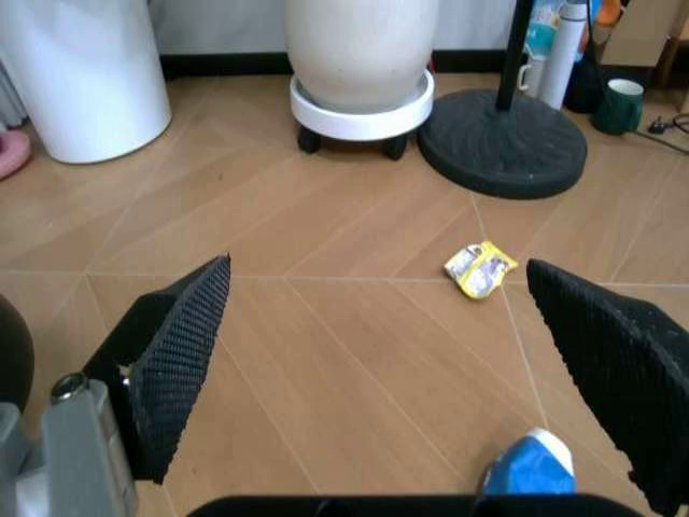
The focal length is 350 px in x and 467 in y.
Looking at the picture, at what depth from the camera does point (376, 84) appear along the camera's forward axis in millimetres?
781

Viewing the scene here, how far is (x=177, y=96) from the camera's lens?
120.0cm

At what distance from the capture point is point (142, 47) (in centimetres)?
92.1

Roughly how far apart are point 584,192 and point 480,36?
2.065ft

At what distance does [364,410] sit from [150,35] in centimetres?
96.8

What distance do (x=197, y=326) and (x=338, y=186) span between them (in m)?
0.76

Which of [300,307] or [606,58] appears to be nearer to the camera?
[300,307]

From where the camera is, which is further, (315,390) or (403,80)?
(403,80)

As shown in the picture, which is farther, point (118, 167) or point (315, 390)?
point (118, 167)

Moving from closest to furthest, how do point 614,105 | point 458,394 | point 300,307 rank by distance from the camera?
point 458,394
point 300,307
point 614,105

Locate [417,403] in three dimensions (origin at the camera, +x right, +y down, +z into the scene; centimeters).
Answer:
(11.1, 15.4, 49.6)

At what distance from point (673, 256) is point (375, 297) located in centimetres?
58.4

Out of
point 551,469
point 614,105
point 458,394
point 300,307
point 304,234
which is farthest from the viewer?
point 614,105

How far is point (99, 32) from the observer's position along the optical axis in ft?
2.67

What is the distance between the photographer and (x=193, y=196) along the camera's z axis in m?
0.83

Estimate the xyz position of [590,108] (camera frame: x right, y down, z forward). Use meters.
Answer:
(0.739, -0.337, 1.005)

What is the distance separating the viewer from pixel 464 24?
1189 mm

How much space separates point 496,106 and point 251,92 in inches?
31.16

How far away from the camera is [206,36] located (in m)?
1.25

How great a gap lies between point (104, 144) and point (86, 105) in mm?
84

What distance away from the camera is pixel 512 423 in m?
0.47

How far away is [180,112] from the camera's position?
44.01 inches

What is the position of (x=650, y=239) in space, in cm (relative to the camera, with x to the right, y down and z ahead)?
(62.6, -3.2, 68.5)
